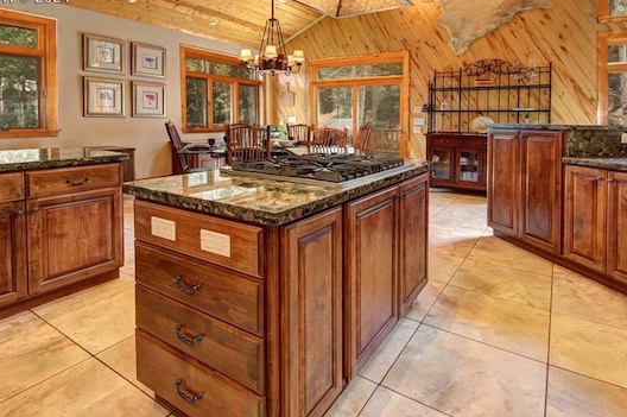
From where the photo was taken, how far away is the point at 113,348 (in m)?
1.99

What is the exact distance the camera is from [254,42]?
826cm

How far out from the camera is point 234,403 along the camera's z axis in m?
1.26

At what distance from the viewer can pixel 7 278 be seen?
220 centimetres

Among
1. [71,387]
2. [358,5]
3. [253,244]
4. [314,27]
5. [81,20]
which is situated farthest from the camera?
[314,27]

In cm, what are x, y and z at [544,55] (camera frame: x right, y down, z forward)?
(348, -231, 636)

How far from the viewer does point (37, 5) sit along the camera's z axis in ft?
16.8

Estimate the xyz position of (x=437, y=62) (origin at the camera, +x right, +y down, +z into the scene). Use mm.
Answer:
(2126, -2504, 7192)

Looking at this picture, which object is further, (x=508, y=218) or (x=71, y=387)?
(x=508, y=218)

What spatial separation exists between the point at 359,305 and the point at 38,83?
5642mm

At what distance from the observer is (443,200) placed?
6234 mm

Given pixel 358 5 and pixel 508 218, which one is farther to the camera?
pixel 508 218

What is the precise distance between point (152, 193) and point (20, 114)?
16.5 feet

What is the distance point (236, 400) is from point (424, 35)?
7.28m

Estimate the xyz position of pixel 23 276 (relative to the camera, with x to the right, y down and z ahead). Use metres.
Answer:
(-1.62, 0.38, 2.26)

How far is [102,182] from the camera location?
2578mm

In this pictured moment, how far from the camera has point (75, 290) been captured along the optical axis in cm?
261

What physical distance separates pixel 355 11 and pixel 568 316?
2.32m

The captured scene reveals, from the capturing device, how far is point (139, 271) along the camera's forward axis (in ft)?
4.90

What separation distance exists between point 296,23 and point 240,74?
148 cm

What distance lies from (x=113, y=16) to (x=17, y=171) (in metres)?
4.73

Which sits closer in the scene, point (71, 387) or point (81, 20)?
point (71, 387)

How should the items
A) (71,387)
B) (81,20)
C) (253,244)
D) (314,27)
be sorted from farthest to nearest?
(314,27)
(81,20)
(71,387)
(253,244)
